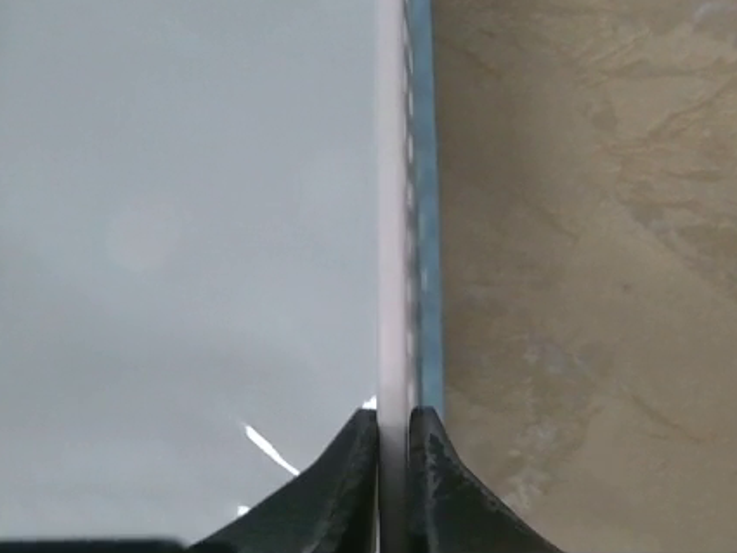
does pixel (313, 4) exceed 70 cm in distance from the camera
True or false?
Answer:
false
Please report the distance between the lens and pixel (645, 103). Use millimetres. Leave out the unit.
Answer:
259
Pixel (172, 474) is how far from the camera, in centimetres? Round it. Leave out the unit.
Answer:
23
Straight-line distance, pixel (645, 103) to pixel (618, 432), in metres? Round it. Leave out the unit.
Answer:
0.13
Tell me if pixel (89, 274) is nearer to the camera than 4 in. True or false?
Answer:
false
